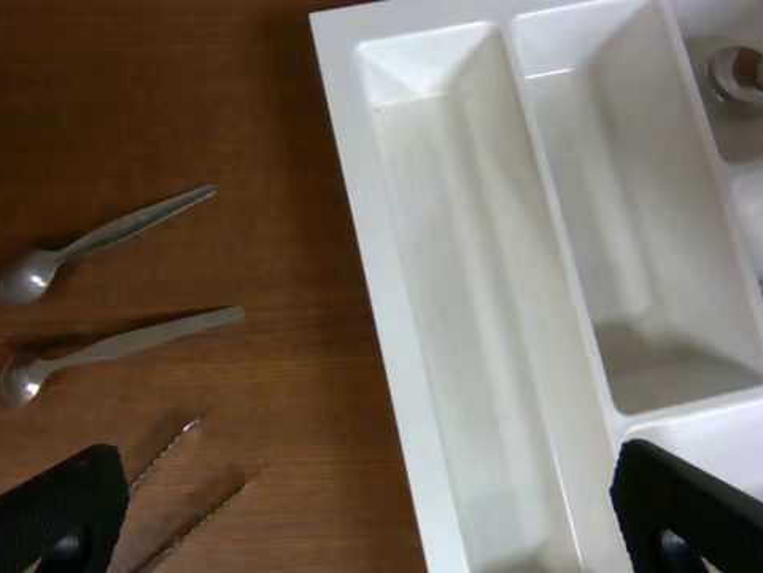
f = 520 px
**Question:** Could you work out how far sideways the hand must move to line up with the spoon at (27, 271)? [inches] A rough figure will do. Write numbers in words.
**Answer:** left by seven inches

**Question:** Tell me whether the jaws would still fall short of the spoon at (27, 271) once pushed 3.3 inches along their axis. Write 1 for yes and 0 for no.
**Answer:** 1

